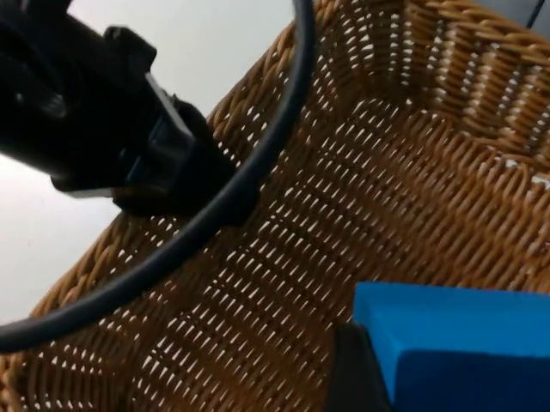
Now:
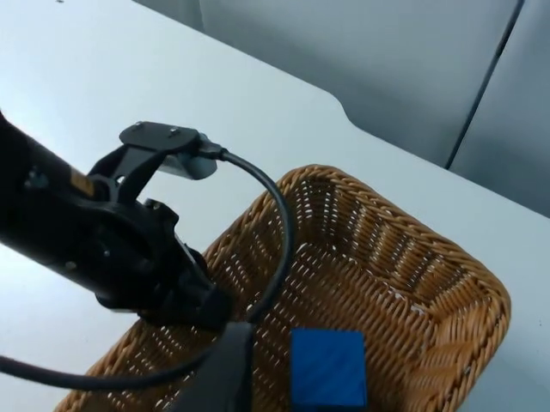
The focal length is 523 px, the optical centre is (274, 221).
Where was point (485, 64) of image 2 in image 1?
out of view
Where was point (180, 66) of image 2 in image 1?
out of view
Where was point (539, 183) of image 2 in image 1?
out of view
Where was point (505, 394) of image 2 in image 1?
out of view
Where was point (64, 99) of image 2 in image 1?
out of view
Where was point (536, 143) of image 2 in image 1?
out of view
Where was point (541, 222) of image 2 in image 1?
out of view
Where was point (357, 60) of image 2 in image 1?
out of view
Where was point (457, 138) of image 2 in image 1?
out of view
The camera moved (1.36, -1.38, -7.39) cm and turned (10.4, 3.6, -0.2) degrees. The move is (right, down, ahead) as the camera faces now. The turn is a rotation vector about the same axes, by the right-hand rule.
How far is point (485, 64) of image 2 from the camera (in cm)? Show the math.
Match in image 1: out of view, so can't triangulate
Estimated depth ≈ 48.1 cm
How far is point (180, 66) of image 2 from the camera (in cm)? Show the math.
Match in image 1: out of view, so can't triangulate
Estimated depth ≈ 62.1 cm
